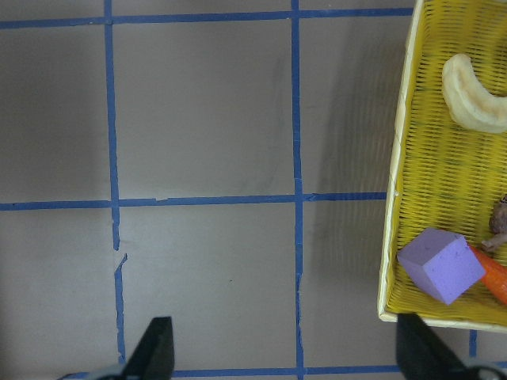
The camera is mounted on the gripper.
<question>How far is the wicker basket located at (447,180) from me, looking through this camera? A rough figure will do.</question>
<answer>The image puts the wicker basket at a depth of 48 centimetres.</answer>
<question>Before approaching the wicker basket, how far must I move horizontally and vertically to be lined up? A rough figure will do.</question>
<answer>Before approaching the wicker basket, the arm must first move 24 centimetres right and 4 centimetres up.</answer>
